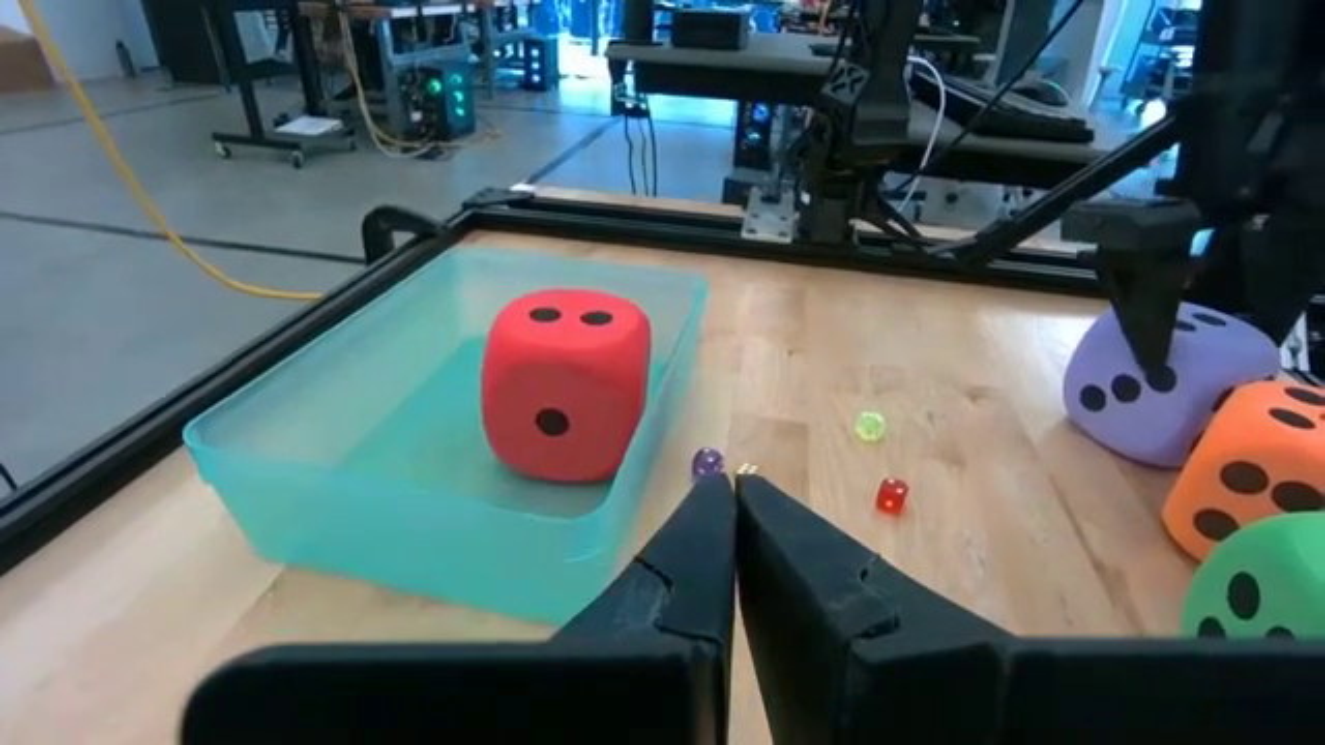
<question>Would the camera flash's light be weaker by the time it reached the green die seen at (1257, 582) than at the purple die seen at (1143, 414)?</question>
<answer>no</answer>
<question>Under the rule 'ignore the green die seen at (1257, 582) unless it is the nearer of it and the purple die seen at (1143, 414) to the lens', is the green die seen at (1257, 582) ignored?</question>
<answer>no</answer>
<question>To crop this photo so the purple die seen at (1143, 414) is cut out but the red die seen at (564, 385) stays in, which side should be trimmed: right or left?</question>
<answer>right</answer>
